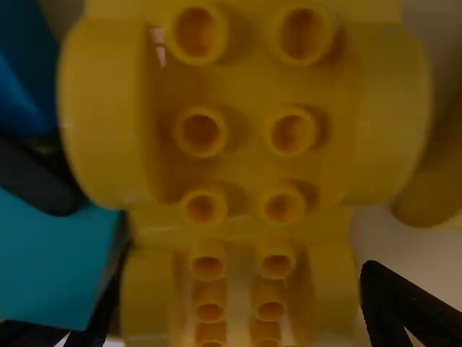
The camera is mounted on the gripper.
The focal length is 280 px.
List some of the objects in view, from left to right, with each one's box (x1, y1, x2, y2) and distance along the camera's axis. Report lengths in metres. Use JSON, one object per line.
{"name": "black plastic object", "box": [0, 135, 87, 216], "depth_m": 0.056}
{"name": "blue plastic object", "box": [0, 189, 124, 330], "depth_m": 0.062}
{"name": "blue plastic object", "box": [0, 0, 58, 138], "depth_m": 0.053}
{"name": "yellow cylinder", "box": [163, 1, 229, 66], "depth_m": 0.049}
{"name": "yellow cylinder", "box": [173, 107, 229, 158], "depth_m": 0.056}
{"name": "yellow cylinder", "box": [180, 184, 228, 226], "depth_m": 0.062}
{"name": "yellow cylinder", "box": [189, 241, 226, 282], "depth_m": 0.072}
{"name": "yellow cylinder", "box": [192, 280, 227, 323], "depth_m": 0.075}
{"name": "yellow cylinder", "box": [252, 277, 286, 322], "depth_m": 0.080}
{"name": "yellow cylinder", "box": [256, 240, 297, 280], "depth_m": 0.073}
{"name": "yellow cylinder", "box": [258, 182, 312, 223], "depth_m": 0.063}
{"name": "yellow cylinder", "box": [265, 106, 323, 157], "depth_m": 0.056}
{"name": "yellow cylinder", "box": [269, 3, 339, 67], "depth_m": 0.049}

